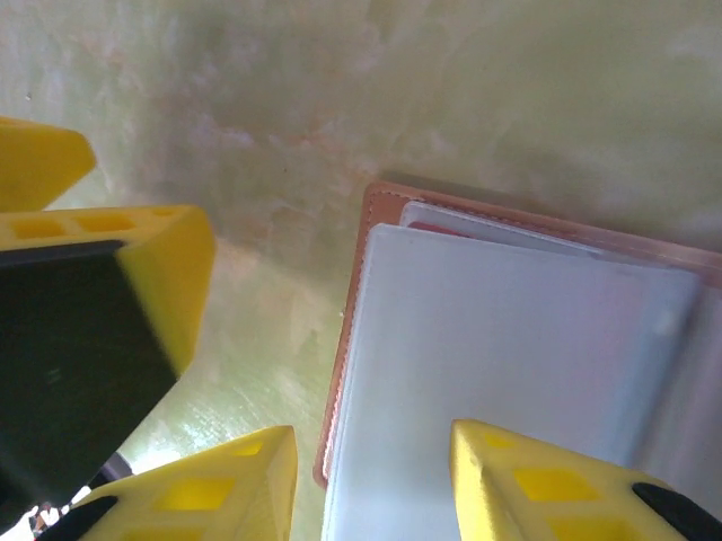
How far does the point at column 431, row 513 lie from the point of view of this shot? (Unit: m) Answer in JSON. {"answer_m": 0.110}
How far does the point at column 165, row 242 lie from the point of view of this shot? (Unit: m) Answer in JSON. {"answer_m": 0.093}
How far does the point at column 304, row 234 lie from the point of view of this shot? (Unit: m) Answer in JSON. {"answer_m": 0.153}
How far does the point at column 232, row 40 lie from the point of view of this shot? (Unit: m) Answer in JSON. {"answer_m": 0.165}
